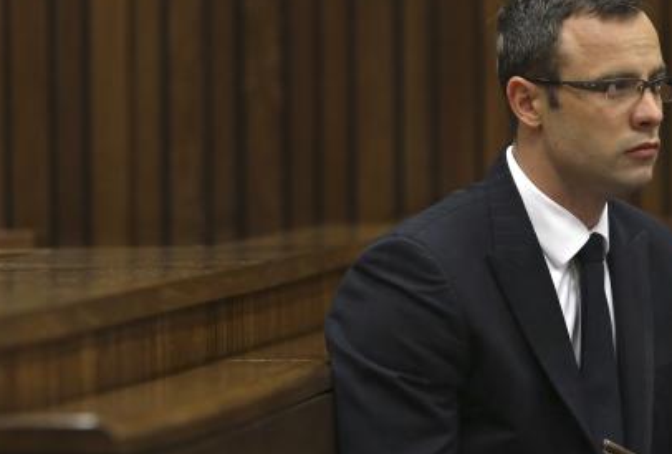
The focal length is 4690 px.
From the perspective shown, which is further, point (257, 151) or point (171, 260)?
point (257, 151)

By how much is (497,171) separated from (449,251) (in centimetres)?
36

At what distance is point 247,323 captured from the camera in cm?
622

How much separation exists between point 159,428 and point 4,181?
8.11 meters

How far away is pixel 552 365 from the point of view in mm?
6305

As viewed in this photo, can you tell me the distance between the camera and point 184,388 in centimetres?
506

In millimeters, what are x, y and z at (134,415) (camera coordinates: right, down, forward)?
(-192, 179, 4475)

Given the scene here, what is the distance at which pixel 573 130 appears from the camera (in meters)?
6.58

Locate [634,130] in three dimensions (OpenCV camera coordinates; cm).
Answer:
(42, -14, 659)

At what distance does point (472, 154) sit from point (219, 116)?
0.69m

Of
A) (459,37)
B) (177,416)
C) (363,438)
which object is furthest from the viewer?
(459,37)

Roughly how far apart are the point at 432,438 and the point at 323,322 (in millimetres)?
1384

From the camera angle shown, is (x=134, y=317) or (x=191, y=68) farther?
(x=191, y=68)

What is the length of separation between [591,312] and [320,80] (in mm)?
5908

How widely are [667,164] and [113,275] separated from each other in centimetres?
647

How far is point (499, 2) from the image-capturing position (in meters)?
12.1

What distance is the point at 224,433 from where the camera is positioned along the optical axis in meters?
4.89

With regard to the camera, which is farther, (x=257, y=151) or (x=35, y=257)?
(x=257, y=151)

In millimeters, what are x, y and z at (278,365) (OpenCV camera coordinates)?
(-71, 171, 5823)

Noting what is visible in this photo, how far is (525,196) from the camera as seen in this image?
659 centimetres

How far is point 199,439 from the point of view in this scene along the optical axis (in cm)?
469

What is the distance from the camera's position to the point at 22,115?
12414 mm

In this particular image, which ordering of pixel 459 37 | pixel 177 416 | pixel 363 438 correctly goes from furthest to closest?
1. pixel 459 37
2. pixel 363 438
3. pixel 177 416
